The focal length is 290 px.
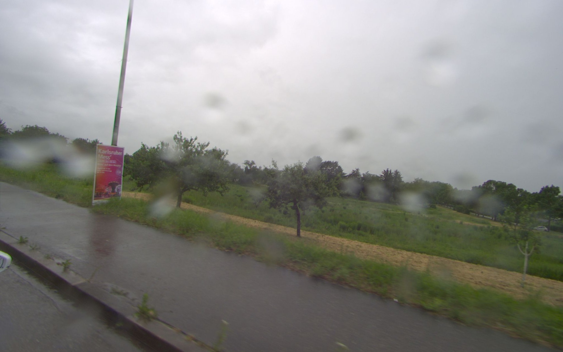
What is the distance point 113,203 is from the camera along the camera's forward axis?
25.0 feet

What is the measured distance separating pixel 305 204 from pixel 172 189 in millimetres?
11850

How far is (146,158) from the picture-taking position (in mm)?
22867

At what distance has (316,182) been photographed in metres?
18.4

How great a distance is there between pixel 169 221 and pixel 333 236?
24.0m

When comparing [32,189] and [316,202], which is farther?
[316,202]

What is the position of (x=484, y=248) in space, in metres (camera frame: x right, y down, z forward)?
(18.75, 5.77, 26.91)

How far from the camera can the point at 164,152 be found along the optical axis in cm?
2306

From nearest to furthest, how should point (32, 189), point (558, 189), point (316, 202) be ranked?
point (32, 189) < point (316, 202) < point (558, 189)

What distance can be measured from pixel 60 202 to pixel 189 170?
1513cm

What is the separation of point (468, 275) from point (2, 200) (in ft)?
61.9

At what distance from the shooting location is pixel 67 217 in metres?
6.28

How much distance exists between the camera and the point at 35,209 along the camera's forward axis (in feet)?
22.2

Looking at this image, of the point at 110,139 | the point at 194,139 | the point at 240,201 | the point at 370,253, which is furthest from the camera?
the point at 240,201

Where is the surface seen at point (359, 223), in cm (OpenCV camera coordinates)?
(944, 470, 3552)

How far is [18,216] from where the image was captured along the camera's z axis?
237 inches

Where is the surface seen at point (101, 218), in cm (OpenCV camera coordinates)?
(-420, 76, 670)

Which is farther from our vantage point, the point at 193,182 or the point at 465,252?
the point at 465,252

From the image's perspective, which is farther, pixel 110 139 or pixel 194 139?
pixel 194 139

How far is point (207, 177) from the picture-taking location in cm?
2266

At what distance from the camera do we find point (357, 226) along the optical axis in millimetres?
32281

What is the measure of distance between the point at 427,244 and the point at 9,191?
97.0ft

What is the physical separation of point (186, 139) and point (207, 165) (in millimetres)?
3418
